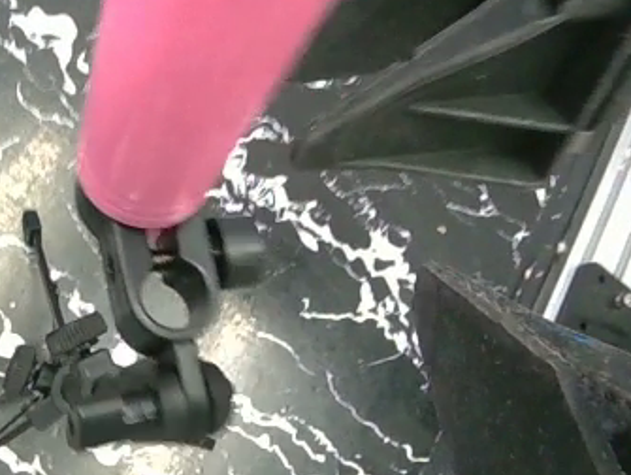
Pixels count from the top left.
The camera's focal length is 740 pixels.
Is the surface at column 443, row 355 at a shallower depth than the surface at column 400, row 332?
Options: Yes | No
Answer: Yes
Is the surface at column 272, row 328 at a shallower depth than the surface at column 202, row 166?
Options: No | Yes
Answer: No
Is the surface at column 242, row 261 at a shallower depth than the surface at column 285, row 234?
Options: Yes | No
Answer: Yes
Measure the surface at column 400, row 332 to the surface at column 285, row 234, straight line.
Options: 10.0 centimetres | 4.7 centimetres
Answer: 10.0 centimetres
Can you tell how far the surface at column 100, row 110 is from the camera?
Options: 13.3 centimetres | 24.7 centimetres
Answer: 13.3 centimetres
